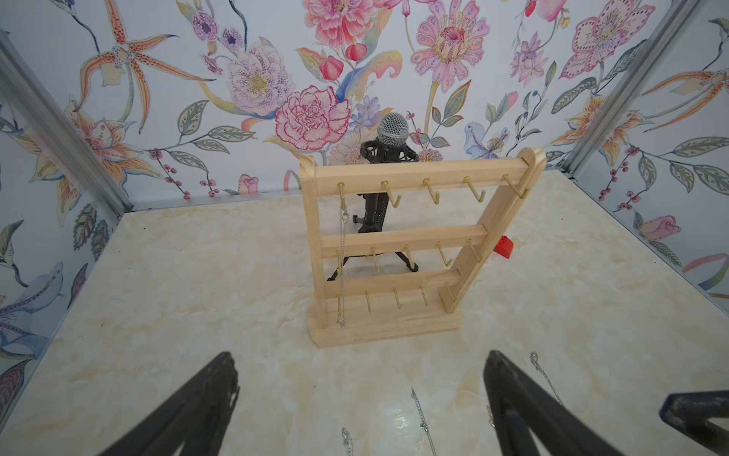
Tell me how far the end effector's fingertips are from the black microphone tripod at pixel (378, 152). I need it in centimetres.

35

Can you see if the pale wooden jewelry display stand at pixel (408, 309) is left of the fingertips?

nope

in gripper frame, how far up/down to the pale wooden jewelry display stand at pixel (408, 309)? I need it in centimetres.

down: 22

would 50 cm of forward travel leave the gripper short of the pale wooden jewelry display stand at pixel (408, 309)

nope

